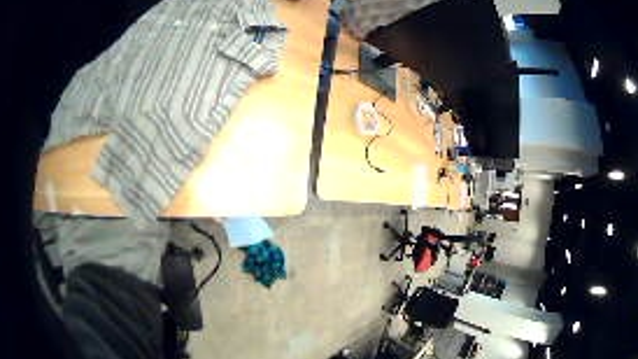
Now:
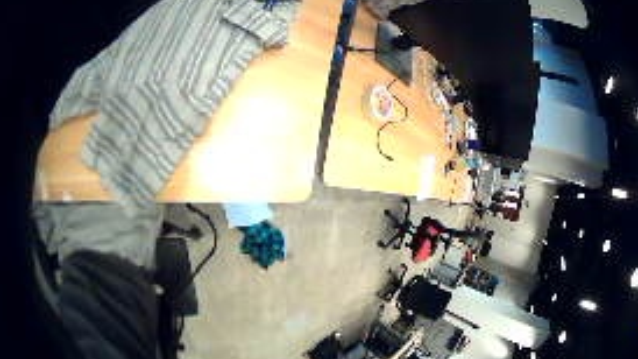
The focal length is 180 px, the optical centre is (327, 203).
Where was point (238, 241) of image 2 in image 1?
[240, 261]
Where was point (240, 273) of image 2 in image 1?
[243, 293]
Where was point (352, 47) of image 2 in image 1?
[337, 69]
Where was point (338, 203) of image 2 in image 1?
[336, 220]
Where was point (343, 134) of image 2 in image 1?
[333, 150]
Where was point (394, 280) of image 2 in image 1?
[399, 293]
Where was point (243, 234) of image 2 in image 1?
[244, 253]
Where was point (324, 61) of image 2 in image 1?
[312, 86]
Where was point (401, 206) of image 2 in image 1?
[399, 217]
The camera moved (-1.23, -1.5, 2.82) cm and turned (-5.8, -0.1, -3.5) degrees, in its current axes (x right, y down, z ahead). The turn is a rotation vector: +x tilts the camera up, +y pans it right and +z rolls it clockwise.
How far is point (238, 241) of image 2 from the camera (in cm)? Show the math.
In image 1: (240, 261)
Lens distortion: too large to triangulate
Depth ≈ 113.8 cm
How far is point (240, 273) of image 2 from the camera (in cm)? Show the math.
In image 1: (243, 293)
Lens distortion: too large to triangulate
Depth ≈ 118.8 cm
